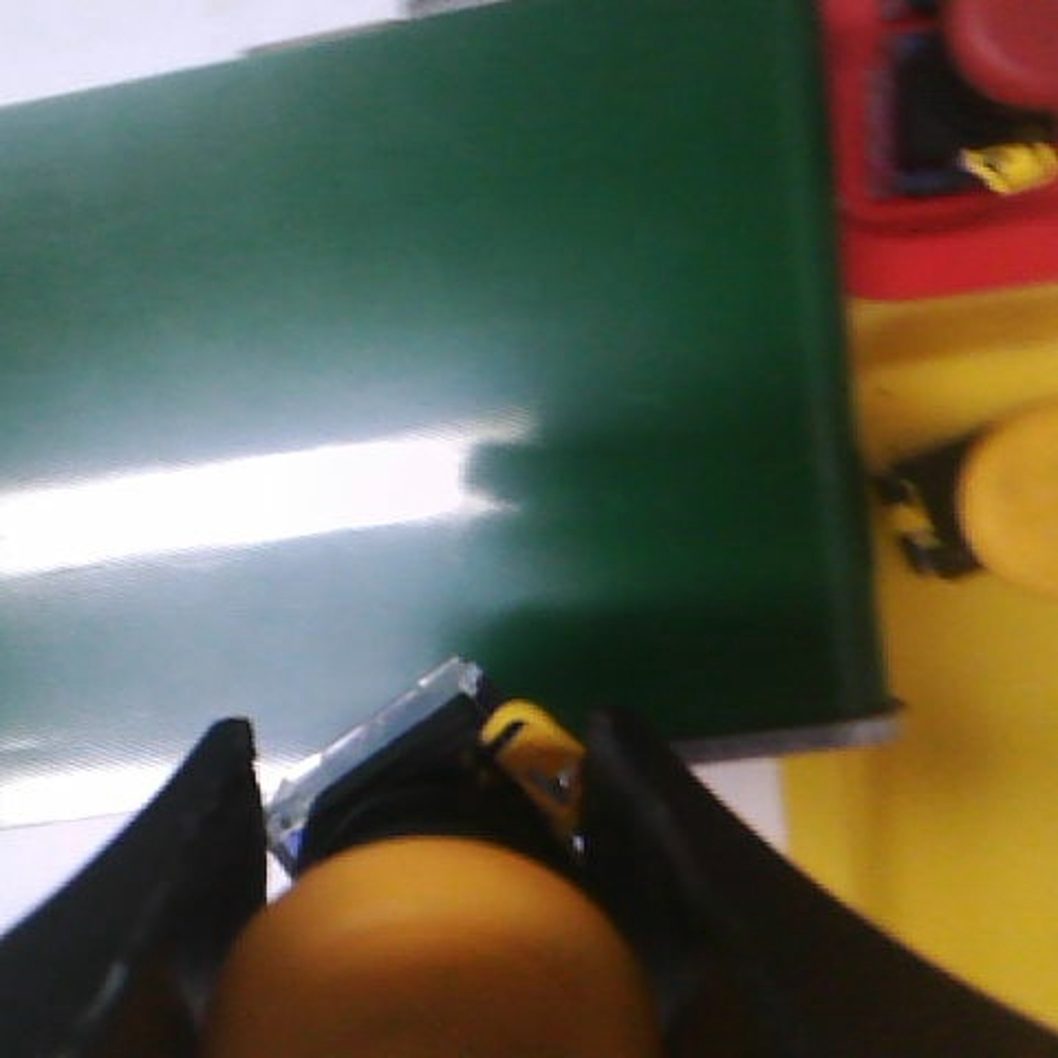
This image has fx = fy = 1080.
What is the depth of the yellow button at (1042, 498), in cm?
19.1
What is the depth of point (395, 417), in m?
0.213
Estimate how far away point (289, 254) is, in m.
0.215
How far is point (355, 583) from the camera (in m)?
0.214
